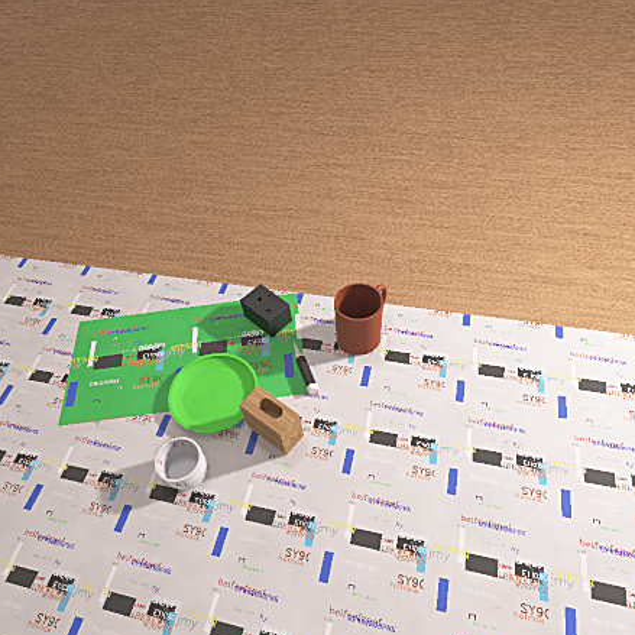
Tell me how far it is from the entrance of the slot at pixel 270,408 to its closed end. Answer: 2.6 cm
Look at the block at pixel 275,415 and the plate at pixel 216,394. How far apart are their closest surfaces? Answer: 0.9 cm
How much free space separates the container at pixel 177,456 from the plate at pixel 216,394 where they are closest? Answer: 2.6 cm
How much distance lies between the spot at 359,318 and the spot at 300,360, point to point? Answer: 14.0 cm
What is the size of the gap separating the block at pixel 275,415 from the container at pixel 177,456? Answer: 8.0 cm
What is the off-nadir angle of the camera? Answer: 39°
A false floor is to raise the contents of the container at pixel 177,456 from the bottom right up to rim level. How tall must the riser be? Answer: 4.4 cm
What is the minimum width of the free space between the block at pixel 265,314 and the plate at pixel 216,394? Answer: 7.1 cm
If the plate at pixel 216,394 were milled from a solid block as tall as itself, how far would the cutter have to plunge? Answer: 1.2 cm
